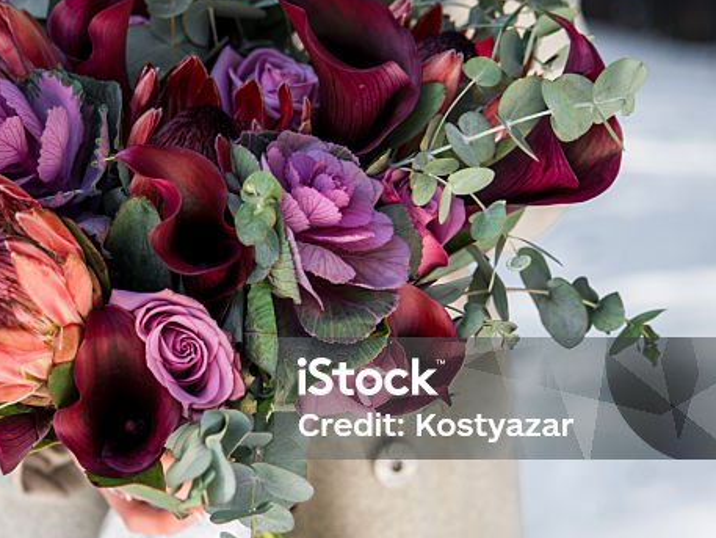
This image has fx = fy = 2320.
Operator: What is the distance between the camera and the purple ornamental cabbage at (x=336, y=237)? Give it in mm.
Robot: Looks like 1080 millimeters.
Operator: how long the purple ornamental cabbage at (x=336, y=237) in real life
Give it in mm.
Robot: It's about 98 millimeters long.
